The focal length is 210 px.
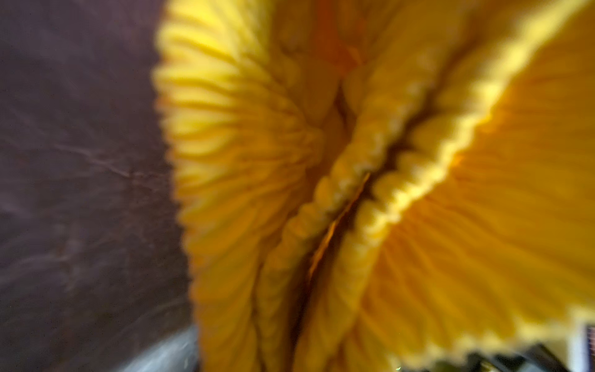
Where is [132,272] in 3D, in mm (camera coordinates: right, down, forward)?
(-56, 28, 71)

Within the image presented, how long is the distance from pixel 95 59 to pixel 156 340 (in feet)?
0.30

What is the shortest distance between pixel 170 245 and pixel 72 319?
0.03 m

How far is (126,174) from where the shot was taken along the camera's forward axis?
64 mm

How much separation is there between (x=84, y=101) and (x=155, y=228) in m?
0.04

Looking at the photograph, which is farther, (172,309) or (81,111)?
(172,309)

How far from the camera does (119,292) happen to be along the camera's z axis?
70 mm

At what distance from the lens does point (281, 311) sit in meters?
0.07

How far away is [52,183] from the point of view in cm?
5.4

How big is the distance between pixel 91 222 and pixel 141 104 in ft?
0.12

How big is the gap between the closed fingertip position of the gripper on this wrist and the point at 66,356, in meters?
0.07

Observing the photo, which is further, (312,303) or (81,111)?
(312,303)

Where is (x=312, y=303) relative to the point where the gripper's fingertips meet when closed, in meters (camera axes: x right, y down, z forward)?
(0.007, -0.010, -0.017)

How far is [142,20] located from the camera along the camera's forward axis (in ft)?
0.20

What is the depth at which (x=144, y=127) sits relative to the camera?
65 mm

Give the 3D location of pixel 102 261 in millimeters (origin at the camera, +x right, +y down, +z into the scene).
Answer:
(-60, 22, 65)

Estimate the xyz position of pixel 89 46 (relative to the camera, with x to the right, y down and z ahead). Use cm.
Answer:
(-5.3, -3.3, 5.4)

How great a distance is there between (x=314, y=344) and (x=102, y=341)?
2.76 inches

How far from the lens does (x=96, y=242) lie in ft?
0.21

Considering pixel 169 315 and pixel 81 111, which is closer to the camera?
pixel 81 111

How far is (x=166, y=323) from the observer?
3.28 inches

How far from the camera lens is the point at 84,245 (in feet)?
0.20

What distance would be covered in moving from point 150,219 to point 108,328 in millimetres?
36
